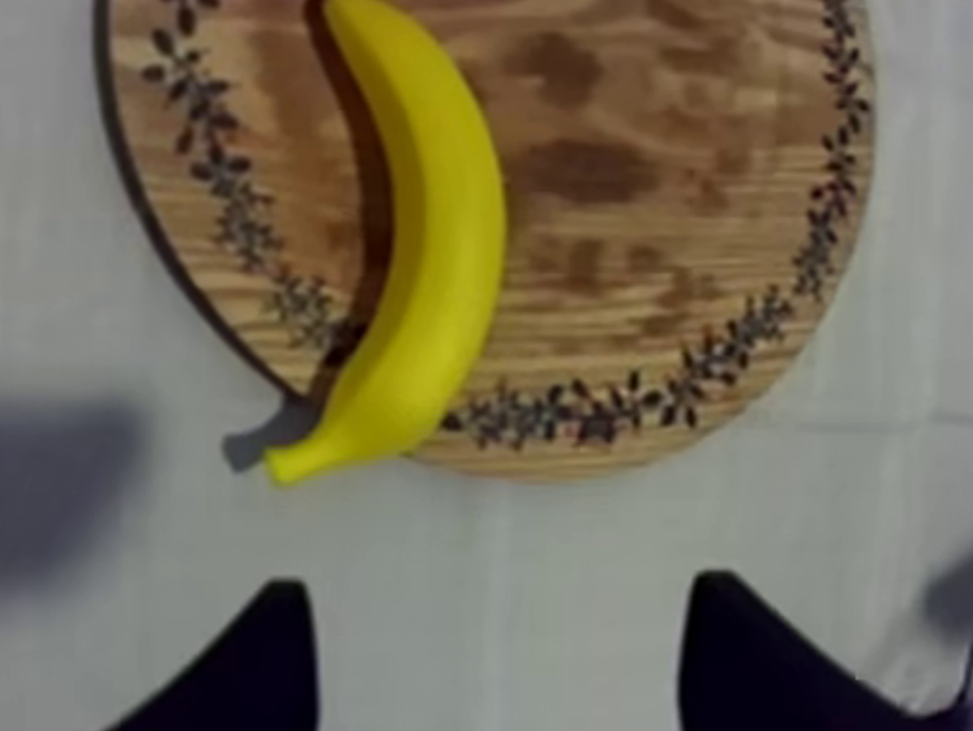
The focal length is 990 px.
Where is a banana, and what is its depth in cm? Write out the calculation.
Position in the image: (430, 223)
Edge pixels: (371, 458), (428, 32)
Apparent size = sqrt((428 - 371)^2 + (458 - 32)^2) = 430 px
Actual size: about 13.9 cm
Depth = focal length * actual size / apparent size = 990 * 13.9 / 430 = 32.0 cm
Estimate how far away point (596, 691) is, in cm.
38.6
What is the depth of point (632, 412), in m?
0.371
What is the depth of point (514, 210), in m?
0.352
